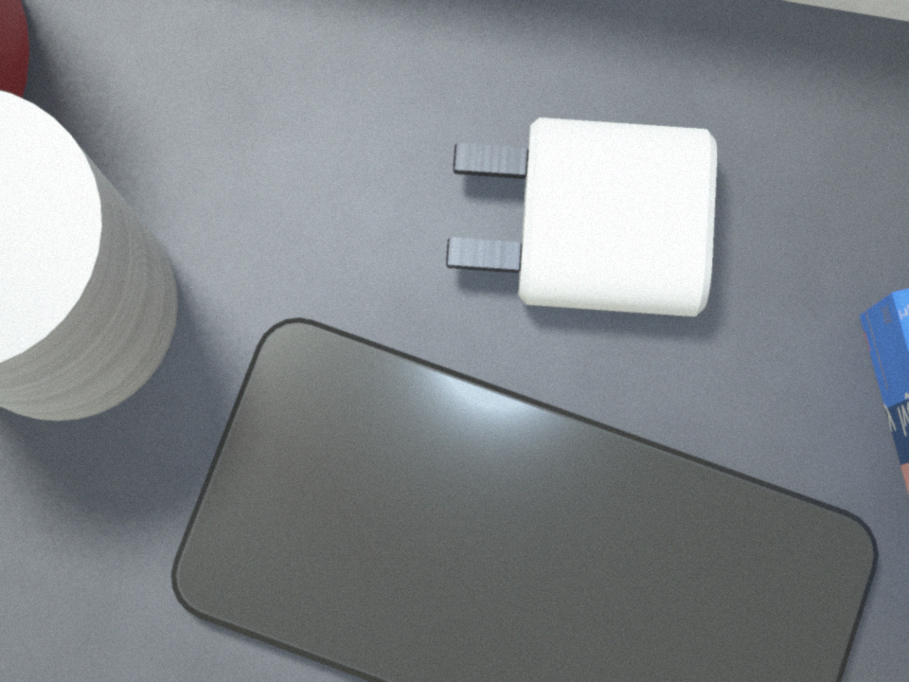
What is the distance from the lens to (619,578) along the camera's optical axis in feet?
1.118

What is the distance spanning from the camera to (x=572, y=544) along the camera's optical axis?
1.122 ft

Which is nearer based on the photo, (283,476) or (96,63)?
(283,476)

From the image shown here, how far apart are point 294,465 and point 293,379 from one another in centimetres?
1.9

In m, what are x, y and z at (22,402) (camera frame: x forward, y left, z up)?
(0.322, 0.089, -0.013)

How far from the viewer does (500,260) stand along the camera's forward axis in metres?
0.348

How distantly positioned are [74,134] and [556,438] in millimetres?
134

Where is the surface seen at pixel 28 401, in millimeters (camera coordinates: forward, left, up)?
(321, 88, -12)

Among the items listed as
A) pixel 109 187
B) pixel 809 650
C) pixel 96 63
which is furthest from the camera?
pixel 96 63

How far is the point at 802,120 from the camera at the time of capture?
1.202ft

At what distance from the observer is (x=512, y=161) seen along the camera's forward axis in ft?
1.155

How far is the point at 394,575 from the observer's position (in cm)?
34.1

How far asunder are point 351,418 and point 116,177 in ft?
0.265

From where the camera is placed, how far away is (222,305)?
359 millimetres

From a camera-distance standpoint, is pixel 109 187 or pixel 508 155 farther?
pixel 508 155

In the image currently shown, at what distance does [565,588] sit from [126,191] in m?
0.137

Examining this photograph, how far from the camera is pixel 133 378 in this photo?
1.136 ft
